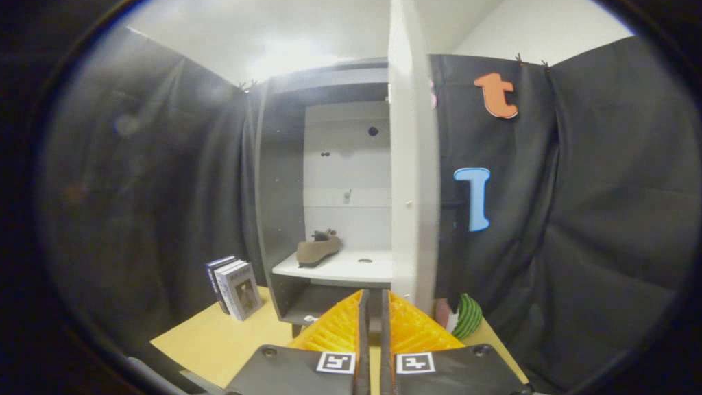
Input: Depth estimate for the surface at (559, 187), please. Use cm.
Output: Roughly 66.3 cm.
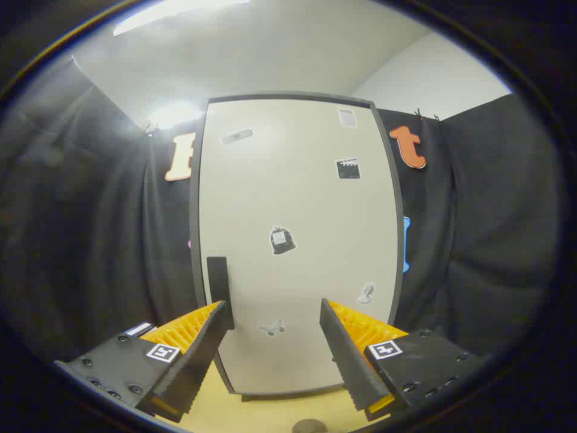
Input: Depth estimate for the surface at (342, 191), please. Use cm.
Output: Roughly 31.8 cm.
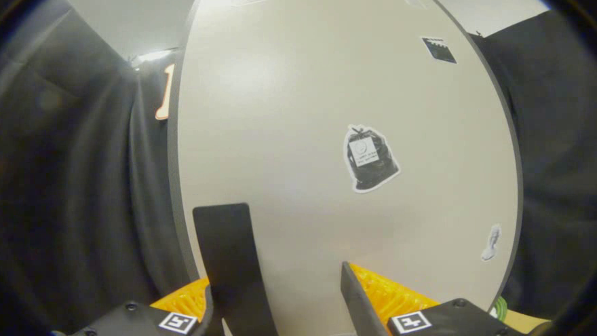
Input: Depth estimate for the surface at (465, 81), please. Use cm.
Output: Roughly 17.5 cm.
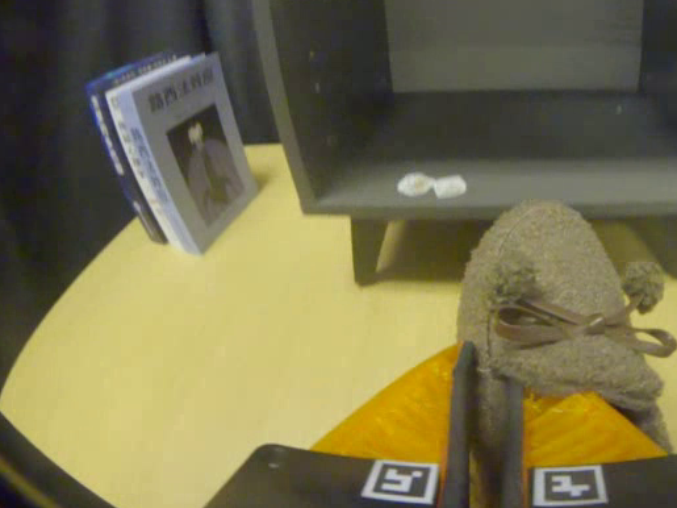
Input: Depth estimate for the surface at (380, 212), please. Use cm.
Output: Roughly 36.2 cm.
